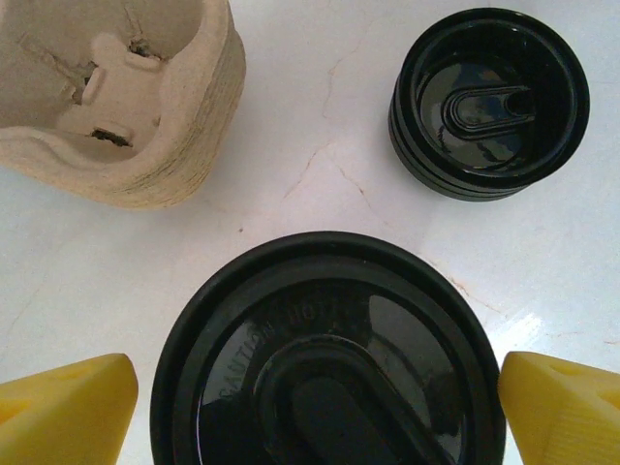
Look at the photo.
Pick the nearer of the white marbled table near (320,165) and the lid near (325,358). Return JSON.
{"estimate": "lid"}
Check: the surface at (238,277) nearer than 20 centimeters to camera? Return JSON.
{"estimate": true}
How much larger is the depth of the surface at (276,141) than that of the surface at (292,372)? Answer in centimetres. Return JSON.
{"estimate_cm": 13.5}
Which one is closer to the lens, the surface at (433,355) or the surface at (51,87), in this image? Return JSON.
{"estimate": "surface at (433,355)"}
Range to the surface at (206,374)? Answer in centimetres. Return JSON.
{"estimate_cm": 9.8}
